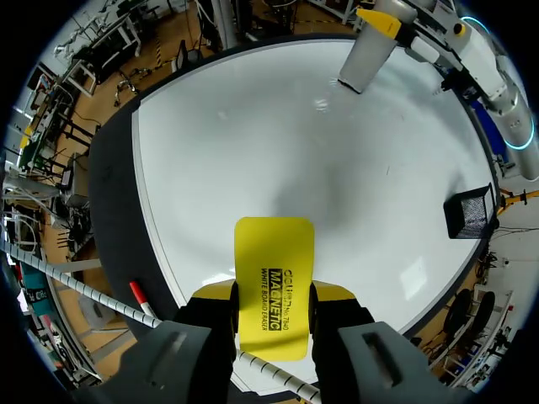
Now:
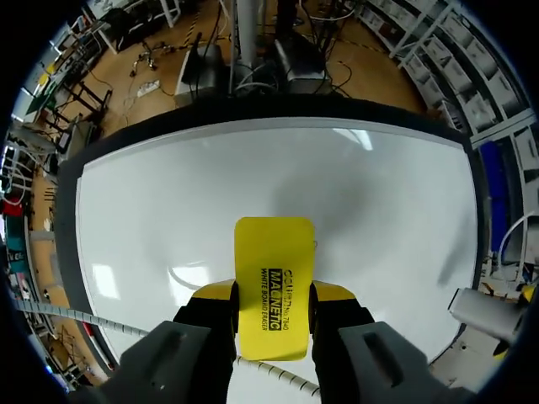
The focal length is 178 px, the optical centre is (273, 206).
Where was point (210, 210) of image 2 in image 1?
[289, 73]
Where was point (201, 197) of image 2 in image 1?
[280, 69]
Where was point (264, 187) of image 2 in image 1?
[314, 62]
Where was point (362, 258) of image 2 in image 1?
[386, 91]
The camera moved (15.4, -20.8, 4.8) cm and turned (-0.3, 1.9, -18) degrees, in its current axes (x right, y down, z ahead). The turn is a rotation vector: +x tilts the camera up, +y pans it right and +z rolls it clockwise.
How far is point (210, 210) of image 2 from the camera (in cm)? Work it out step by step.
In image 1: (289, 73)
Lens distortion: too large to triangulate
Depth by eye ≈ 18.6 cm
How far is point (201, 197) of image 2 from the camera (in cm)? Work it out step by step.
In image 1: (280, 69)
Lens distortion: too large to triangulate
Depth by eye ≈ 18.7 cm
